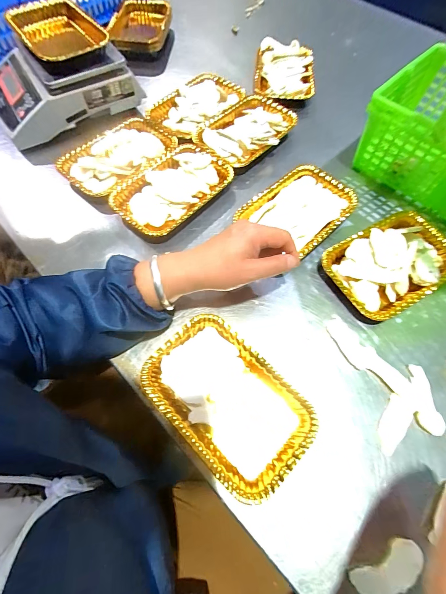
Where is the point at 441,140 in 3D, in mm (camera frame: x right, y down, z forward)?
(280, -200, 356)

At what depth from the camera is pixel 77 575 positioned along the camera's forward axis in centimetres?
14.8

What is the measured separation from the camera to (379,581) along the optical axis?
261 mm

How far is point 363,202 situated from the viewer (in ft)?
1.531

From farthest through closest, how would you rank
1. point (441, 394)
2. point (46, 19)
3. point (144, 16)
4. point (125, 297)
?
point (144, 16) > point (46, 19) > point (441, 394) > point (125, 297)

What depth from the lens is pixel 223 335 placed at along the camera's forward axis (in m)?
0.346

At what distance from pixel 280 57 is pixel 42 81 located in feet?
1.589

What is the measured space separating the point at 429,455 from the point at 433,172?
1.266ft

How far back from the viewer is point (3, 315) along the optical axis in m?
0.279

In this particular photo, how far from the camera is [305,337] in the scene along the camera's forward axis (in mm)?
363

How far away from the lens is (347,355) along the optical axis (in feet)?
1.152

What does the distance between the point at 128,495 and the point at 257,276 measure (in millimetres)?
231

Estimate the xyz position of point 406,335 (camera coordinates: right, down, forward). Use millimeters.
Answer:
(243, 51, 369)

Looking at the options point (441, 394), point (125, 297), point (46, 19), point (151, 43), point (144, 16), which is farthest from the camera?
point (144, 16)

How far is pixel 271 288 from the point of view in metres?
0.389

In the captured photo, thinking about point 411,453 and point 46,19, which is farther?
point 46,19

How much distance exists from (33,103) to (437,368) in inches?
28.16

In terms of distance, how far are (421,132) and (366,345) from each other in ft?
1.026

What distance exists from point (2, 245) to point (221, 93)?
0.475 metres

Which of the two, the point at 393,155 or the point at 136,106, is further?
the point at 136,106

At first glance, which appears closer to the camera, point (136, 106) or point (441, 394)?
point (441, 394)

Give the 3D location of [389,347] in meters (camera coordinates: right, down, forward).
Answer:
(0.216, 0.065, 0.361)

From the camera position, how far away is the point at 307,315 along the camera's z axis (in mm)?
376
